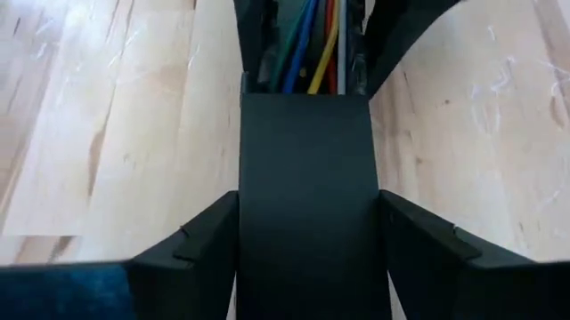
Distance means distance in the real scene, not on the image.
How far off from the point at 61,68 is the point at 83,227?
0.102 m

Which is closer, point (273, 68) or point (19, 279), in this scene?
point (19, 279)

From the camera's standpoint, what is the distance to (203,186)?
0.493ft

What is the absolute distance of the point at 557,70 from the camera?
16.7 centimetres

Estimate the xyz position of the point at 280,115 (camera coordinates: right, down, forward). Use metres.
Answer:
(-0.001, -0.017, 0.107)

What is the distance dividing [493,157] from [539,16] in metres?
0.105

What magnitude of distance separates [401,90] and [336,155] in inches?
3.48

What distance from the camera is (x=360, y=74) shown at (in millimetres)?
120

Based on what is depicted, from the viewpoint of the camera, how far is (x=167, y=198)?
0.149m

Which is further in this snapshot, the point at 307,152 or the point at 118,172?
the point at 118,172

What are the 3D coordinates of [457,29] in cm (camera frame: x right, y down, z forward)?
(10.8, -8.1, 17.8)

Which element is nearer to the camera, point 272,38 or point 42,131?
point 272,38

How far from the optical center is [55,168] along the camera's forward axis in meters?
0.155

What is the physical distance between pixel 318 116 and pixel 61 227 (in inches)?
5.51

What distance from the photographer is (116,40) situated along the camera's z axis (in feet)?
0.600

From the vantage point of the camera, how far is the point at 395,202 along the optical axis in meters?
0.093

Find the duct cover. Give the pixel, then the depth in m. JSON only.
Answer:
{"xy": [304, 169], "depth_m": 0.100}

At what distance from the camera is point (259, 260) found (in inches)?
3.43
